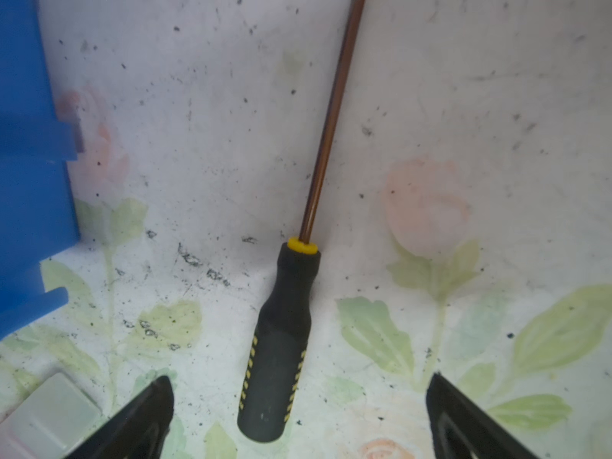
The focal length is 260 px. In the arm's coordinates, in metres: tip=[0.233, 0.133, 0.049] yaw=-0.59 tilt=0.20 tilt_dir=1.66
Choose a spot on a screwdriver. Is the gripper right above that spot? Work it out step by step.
Screwdriver: pixel (284, 318)
Spot straight below the gripper: (308, 340)
Gap right in the picture ≈ -0.010 m
Gap up in the picture ≈ 0.010 m
Picture right, in the arm's axes = (cos(yaw), sin(yaw)) = (cos(-0.59), sin(-0.59)) = (0.831, -0.556)
Picture up, in the arm's axes = (-sin(yaw), cos(yaw)) = (0.556, 0.831)
Move = gap right × picture right + gap up × picture up = -0.010 × (0.831, -0.556) + 0.010 × (0.556, 0.831) = (-0.003, 0.014) m
New position = tip + move = (0.233, 0.133) + (-0.003, 0.014) = (0.230, 0.147) m
Distance to move = √((-0.003)² + 0.014²) = 0.014 m
Lined up (within 0.02 m)? 0.014 < 0.02, so yes
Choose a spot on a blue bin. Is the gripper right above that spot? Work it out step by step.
Blue bin: pixel (6, 206)
Spot straight below the gripper: (308, 340)
Gap right in the picture ≈ -0.119 m
Gap up in the picture ≈ 0.056 m
Picture right, in the arm's axes = (cos(yaw), sin(yaw)) = (cos(-0.59), sin(-0.59)) = (0.831, -0.556)
Picture up, in the arm's axes = (-sin(yaw), cos(yaw)) = (0.556, 0.831)
Move = gap right × picture right + gap up × picture up = -0.119 × (0.831, -0.556) + 0.056 × (0.556, 0.831) = (-0.068, 0.113) m
New position = tip + move = (0.233, 0.133) + (-0.068, 0.113) = (0.165, 0.246) m
Distance to move = √((-0.068)² + 0.113²) = 0.132 m
Lined up (within 0.02 m)? 0.132 ≥ 0.02, so no
